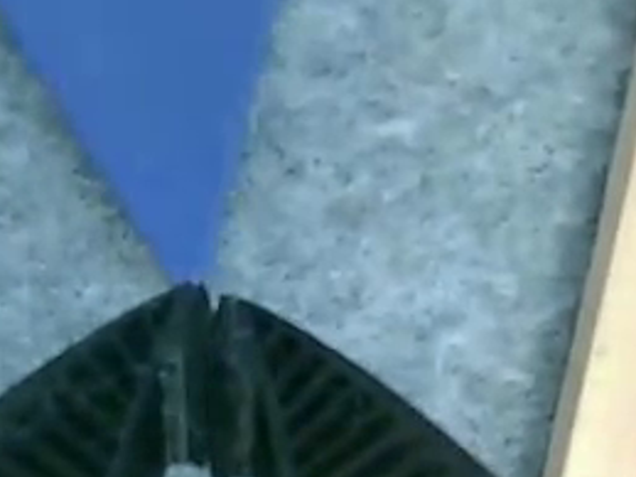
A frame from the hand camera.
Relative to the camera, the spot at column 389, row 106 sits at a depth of 5.4 in.
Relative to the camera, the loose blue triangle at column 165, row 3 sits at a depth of 5.1 in.
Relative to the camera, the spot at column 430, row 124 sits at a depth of 5.4 in.
